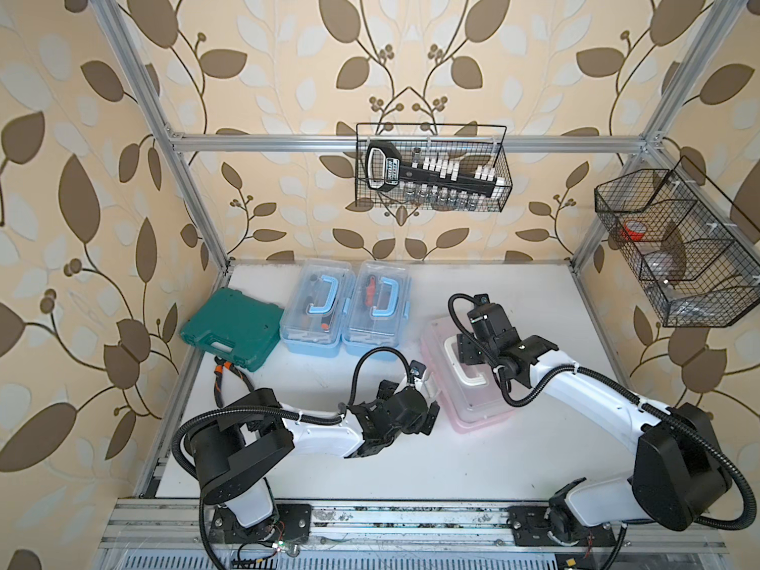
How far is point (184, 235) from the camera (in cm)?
103.8
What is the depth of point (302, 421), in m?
0.51
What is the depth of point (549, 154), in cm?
97.2
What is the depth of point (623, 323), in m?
1.04
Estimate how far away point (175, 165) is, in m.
0.97
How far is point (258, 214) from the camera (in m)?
1.12
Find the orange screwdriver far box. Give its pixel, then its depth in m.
(369, 291), 1.050 m
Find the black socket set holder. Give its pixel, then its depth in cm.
(385, 168), 87.1 cm
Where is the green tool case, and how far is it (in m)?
(248, 327), 1.003 m
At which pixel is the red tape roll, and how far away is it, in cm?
(634, 236), 82.8 cm
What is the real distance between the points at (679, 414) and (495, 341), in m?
0.27
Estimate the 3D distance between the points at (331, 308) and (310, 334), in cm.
8.4
